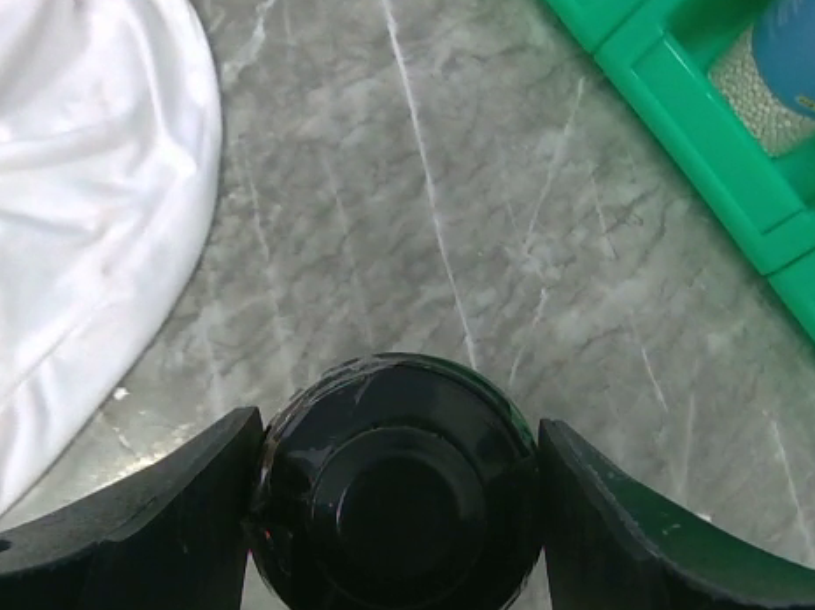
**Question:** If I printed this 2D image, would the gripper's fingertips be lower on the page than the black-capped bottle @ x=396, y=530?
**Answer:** No.

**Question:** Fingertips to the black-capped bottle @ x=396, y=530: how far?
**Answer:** That's about 3.1 centimeters.

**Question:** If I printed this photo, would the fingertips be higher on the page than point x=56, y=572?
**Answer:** Yes.

